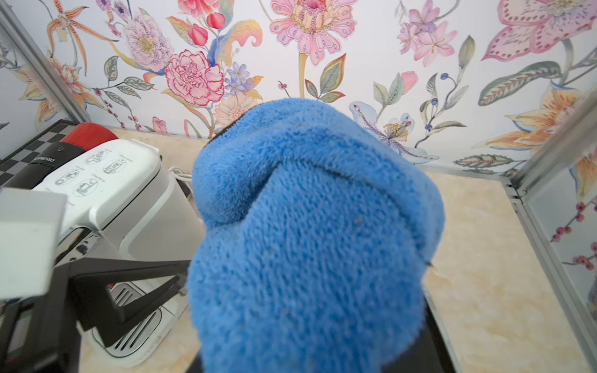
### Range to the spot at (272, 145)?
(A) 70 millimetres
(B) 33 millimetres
A

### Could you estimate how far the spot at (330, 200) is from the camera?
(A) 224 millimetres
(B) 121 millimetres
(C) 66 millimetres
C

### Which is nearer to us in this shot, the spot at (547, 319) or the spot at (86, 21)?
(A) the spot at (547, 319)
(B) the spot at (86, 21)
A

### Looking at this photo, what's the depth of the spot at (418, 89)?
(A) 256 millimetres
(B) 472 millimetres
B

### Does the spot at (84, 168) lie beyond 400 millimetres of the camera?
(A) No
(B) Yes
A

